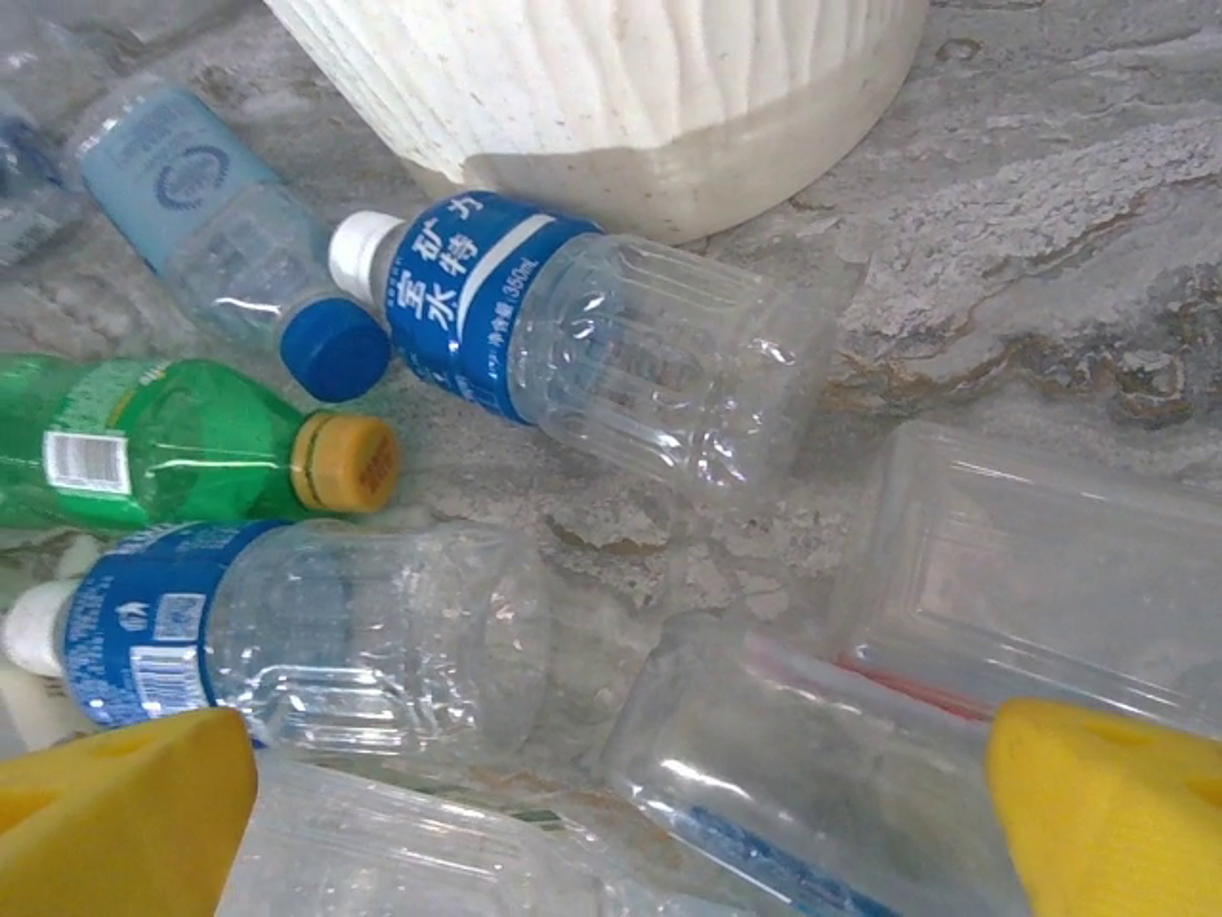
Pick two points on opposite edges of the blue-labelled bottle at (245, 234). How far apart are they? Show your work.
Actual size ≈ 5.1 cm
Edge pixels: (176, 298), (290, 193)
Apparent size = sqrt((290 - 176)^2 + (298 - 193)^2) = 155 px
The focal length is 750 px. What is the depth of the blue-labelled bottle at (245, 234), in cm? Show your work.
Distance from the camera = focal length * actual size / apparent size = 750 * 5.1 / 155 = 24.7 cm
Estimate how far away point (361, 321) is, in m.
0.239
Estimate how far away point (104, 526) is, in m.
0.232
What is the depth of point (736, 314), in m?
0.180
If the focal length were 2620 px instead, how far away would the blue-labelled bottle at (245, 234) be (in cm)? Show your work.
Distance from the camera = focal length * actual size / apparent size = 2620 * 5.1 / 155 = 86.2 cm
